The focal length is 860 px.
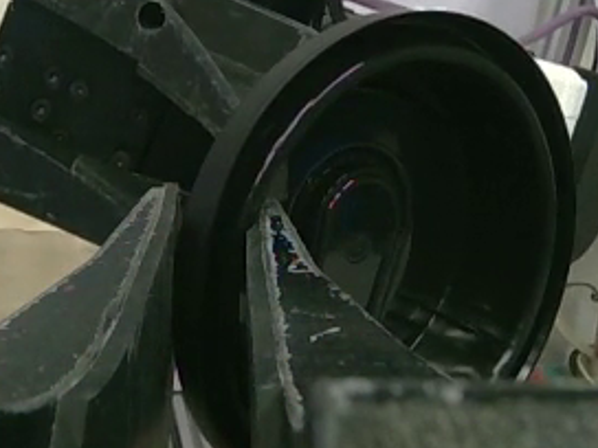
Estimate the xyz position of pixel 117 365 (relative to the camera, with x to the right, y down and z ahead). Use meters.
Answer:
(-0.016, 0.013, 0.079)

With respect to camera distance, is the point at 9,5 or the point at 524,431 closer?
the point at 524,431

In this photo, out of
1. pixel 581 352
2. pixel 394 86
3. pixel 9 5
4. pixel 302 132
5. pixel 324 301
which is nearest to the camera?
pixel 324 301

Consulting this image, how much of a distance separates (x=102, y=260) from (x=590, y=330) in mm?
887

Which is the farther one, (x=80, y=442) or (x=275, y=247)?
(x=275, y=247)

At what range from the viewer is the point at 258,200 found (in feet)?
0.43

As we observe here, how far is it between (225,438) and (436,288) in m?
0.07

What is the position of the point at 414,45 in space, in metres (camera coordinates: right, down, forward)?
(0.019, -0.030, 0.143)

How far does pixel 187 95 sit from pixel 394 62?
0.07 m

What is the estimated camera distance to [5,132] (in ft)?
0.74

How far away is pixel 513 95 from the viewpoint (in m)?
0.16

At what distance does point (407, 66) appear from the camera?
0.15 metres

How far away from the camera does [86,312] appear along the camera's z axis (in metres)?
0.09

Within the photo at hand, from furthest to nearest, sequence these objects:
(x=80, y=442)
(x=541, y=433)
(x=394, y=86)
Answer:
(x=394, y=86) → (x=80, y=442) → (x=541, y=433)

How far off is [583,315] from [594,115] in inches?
18.33

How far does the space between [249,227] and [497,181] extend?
0.228 feet

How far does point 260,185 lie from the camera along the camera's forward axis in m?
0.13

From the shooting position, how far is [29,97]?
230 millimetres

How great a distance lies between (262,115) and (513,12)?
0.75 meters

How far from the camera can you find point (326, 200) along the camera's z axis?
0.532 feet

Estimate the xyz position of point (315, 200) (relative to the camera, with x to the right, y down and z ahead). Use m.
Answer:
(0.003, -0.005, 0.161)

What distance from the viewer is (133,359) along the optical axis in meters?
0.09

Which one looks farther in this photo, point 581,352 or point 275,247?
point 581,352
